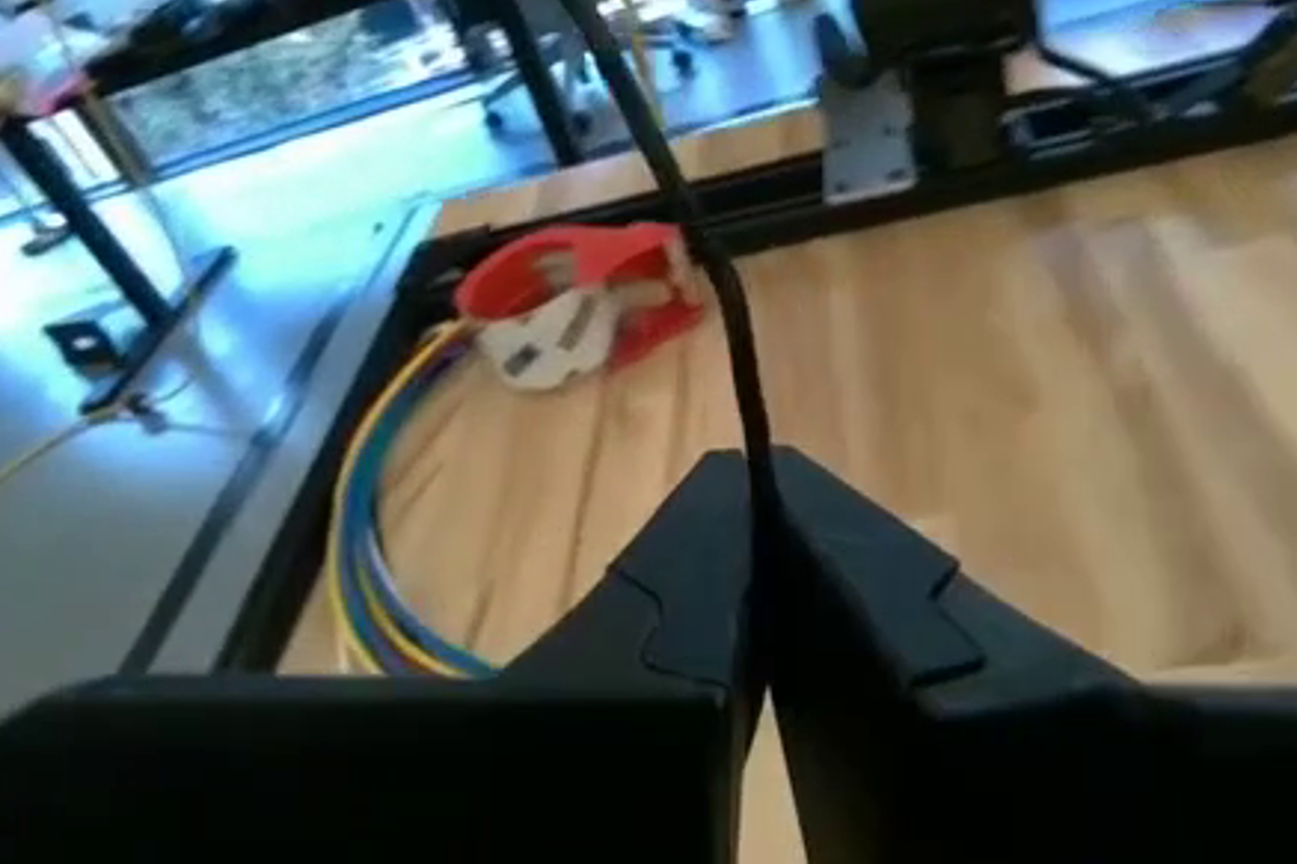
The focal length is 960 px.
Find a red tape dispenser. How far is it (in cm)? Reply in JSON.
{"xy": [577, 298], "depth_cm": 52.6}
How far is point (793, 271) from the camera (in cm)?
56.0
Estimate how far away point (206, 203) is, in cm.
358.8
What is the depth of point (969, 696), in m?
0.06
